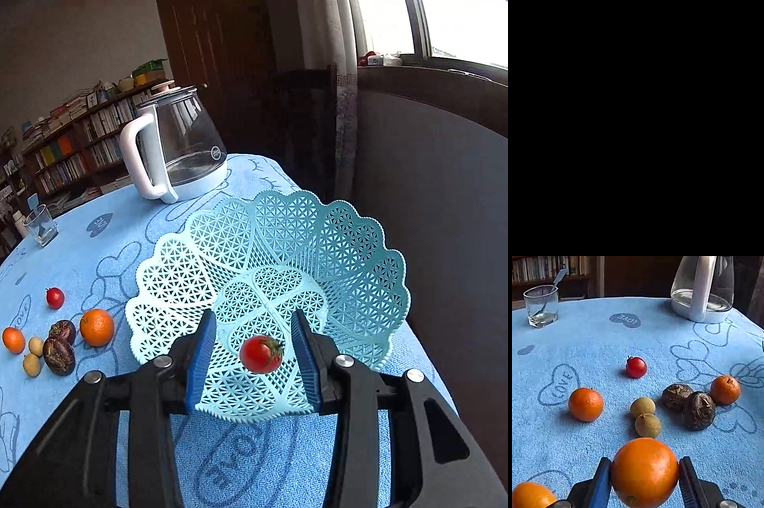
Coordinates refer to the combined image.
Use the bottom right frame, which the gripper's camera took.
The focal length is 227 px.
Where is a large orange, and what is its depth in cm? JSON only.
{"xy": [644, 474], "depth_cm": 10.3}
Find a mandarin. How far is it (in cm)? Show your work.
Position in the image: (586, 403)
Edges: (568, 401), (603, 408)
Apparent size = sqrt((603 - 568)^2 + (408 - 401)^2) = 36 px
Physical size ≈ 3.9 cm
Distance = focal length * physical size / apparent size = 227 * 3.9 / 36 = 24.6 cm
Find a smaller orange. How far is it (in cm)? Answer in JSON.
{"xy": [531, 499], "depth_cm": 14.9}
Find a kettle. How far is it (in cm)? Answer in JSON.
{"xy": [703, 280], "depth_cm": 37.1}
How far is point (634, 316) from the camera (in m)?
0.47
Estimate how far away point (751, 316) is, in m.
1.13
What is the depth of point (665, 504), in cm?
18.9
